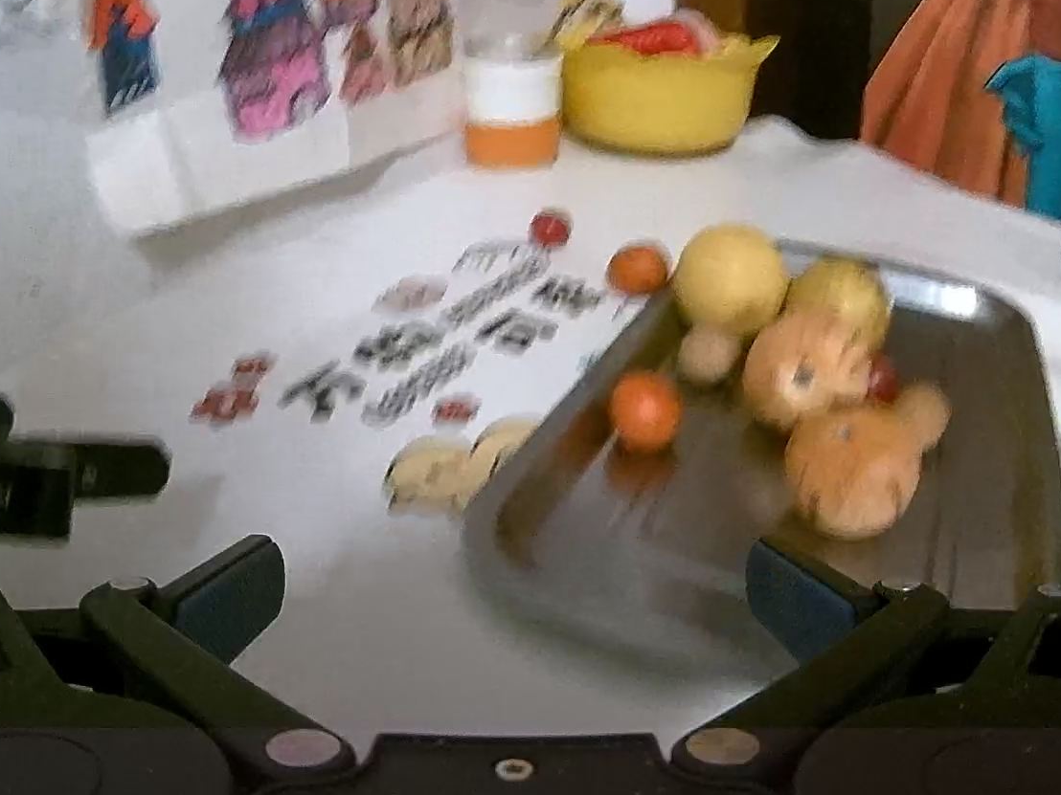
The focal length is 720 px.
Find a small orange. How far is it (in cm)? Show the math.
Location: (647, 407)
Edges: (645, 372), (645, 452)
Span in the image = 452 - 372 = 80 px
Actual span ≈ 3.0 cm
Distance = focal length * actual span / span in the image = 720 * 3.0 / 80 = 27.0 cm
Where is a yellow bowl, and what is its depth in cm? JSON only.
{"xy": [626, 100], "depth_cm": 54.4}
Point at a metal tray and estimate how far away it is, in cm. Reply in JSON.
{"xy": [615, 549], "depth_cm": 23.1}
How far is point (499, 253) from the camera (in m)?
0.433
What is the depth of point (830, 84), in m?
0.806
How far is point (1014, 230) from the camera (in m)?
0.469
